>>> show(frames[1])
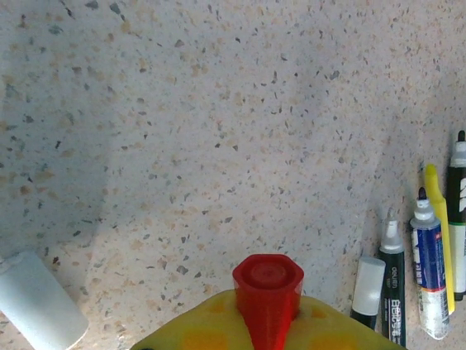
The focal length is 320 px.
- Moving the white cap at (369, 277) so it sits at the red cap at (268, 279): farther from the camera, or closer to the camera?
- closer
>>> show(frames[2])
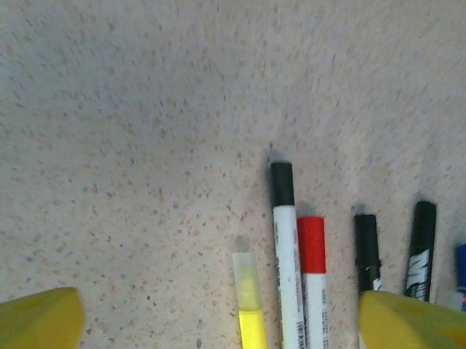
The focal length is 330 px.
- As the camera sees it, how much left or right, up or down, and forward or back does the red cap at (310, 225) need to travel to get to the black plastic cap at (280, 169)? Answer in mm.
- 20 mm left, 38 mm up, 1 mm forward
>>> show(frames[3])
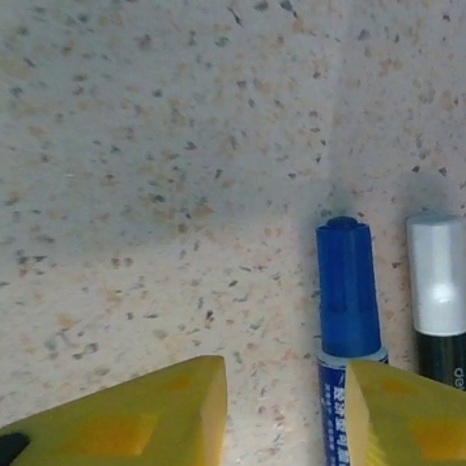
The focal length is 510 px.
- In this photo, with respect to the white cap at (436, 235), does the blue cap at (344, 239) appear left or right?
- left
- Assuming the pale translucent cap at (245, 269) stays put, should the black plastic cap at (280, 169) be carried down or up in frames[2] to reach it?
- down
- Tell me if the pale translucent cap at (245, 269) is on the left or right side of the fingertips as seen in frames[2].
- right
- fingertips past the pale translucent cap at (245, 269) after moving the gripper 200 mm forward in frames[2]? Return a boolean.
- true
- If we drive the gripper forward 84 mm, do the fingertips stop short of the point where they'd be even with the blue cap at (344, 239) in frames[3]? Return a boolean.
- false
